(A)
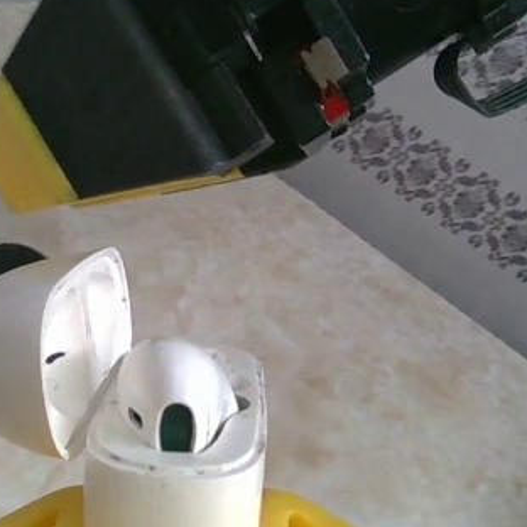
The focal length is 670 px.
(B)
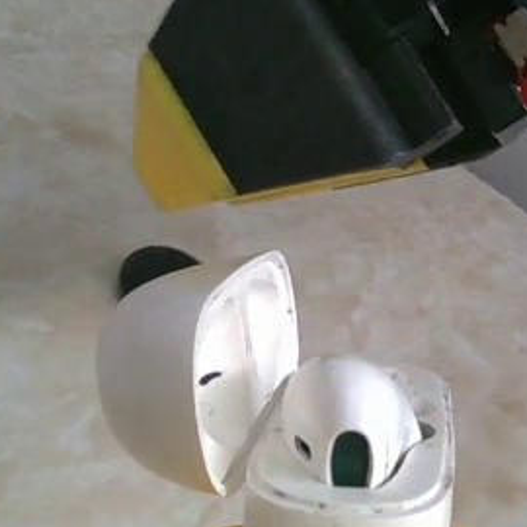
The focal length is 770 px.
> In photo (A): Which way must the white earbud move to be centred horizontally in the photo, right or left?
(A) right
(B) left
(A)
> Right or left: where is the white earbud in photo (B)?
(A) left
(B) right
(B)
